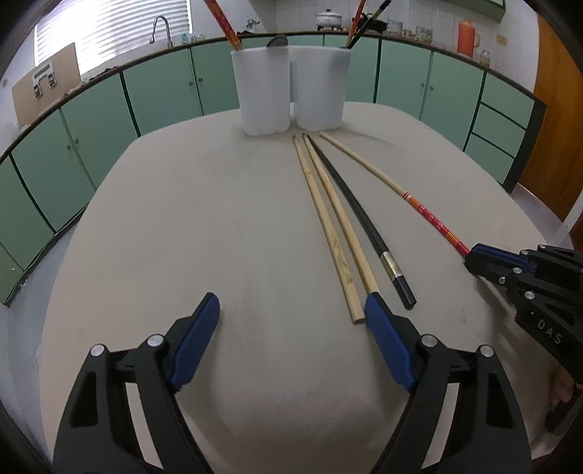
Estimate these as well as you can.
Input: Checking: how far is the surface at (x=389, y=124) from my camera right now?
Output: 31 cm
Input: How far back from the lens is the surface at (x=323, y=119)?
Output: 27 cm
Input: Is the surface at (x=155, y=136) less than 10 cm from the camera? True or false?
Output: false
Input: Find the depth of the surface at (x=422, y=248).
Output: 14 cm
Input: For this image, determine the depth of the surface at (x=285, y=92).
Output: 24 cm
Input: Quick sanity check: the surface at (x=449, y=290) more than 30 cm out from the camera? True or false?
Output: false
